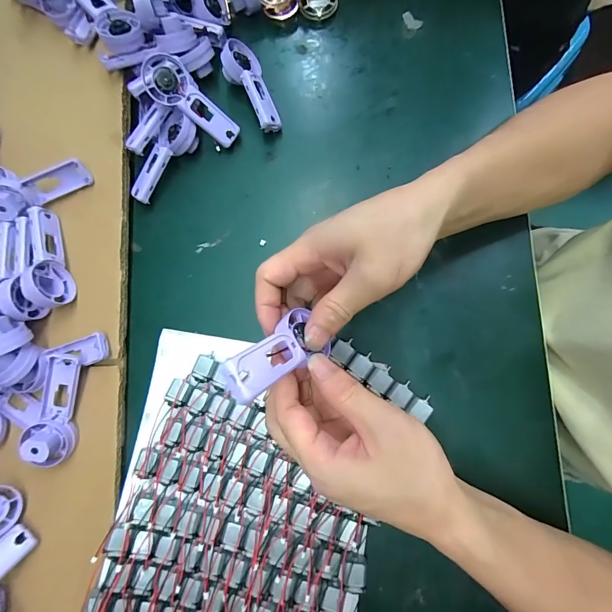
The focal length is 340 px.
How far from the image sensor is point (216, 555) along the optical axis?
10.93 inches

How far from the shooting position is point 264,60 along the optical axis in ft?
1.19

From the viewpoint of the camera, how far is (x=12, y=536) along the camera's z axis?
0.922 ft

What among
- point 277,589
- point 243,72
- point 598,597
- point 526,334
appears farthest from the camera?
point 243,72

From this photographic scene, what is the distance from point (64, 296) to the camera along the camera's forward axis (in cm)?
31.1

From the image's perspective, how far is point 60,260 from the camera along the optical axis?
31.1cm

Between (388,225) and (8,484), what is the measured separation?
0.38 metres

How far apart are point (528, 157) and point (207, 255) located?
0.902 ft

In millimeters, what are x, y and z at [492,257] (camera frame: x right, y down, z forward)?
(167, -44, 308)

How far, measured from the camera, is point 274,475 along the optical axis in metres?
0.28

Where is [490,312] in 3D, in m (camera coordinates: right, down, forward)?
(0.163, 0.005, 0.304)

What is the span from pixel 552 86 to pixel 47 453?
96.2 centimetres

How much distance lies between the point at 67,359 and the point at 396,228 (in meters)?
0.28

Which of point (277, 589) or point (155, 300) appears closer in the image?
point (277, 589)

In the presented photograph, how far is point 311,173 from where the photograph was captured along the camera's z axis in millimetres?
340

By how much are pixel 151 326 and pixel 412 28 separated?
0.40 metres

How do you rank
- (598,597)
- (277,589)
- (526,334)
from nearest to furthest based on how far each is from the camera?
(598,597)
(277,589)
(526,334)

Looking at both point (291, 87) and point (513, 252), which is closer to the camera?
point (513, 252)

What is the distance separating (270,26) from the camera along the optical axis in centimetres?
36.2

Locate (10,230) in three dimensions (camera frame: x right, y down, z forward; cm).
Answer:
(-26.8, -6.9, 31.1)

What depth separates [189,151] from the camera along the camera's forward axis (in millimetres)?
342

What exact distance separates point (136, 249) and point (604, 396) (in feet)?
1.38

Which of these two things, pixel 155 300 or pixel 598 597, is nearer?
pixel 598 597
